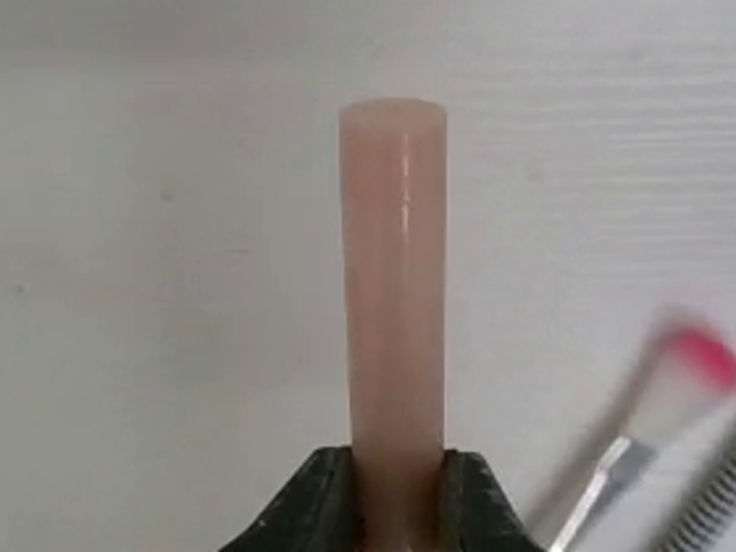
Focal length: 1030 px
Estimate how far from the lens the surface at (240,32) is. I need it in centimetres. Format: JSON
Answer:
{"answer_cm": 22.1}
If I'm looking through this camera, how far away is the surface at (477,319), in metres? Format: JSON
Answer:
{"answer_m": 0.235}
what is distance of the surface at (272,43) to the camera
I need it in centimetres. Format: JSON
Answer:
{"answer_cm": 22.1}
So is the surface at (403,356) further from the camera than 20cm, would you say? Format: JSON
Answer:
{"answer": false}
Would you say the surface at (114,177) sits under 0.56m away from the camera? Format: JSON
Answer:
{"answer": true}
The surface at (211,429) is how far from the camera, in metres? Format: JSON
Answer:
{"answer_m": 0.251}
